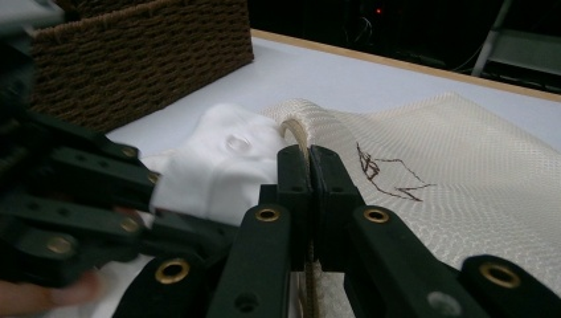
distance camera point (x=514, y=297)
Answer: about 4.9 centimetres
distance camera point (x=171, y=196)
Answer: about 14.3 centimetres
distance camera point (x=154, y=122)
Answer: about 36.0 centimetres
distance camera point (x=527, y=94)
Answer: about 37.2 centimetres
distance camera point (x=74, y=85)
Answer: about 30.4 centimetres
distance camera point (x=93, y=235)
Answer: about 12.1 centimetres
